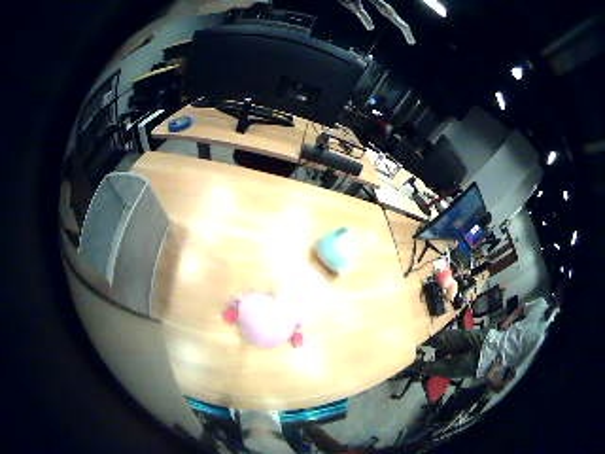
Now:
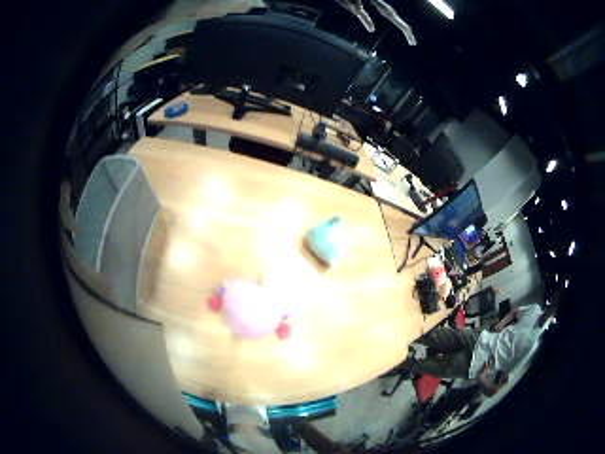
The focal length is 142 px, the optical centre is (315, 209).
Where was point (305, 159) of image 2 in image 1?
[309, 169]
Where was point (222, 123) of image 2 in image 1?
[226, 137]
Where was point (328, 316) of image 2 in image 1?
[338, 324]
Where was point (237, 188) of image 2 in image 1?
[245, 202]
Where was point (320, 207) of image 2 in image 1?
[326, 217]
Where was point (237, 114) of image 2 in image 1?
[240, 127]
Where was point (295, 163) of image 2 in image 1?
[300, 174]
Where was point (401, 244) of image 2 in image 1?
[407, 249]
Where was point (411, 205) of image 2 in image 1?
[415, 208]
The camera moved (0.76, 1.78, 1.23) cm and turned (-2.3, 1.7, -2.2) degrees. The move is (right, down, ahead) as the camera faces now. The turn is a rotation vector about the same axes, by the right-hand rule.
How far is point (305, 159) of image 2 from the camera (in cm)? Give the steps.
Match in image 1: (309, 169)
Lens distortion: small
Corrected for the turn = (309, 169) rotated by (2.3, -1.7, 2.2) degrees = (306, 162)
Parallax in y = 162 - 159 = 3 px, too small to triangulate
Estimated depth ≈ 188.4 cm
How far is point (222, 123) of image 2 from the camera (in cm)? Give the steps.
Match in image 1: (226, 137)
Lens distortion: too large to triangulate
Estimated depth ≈ 45.0 cm
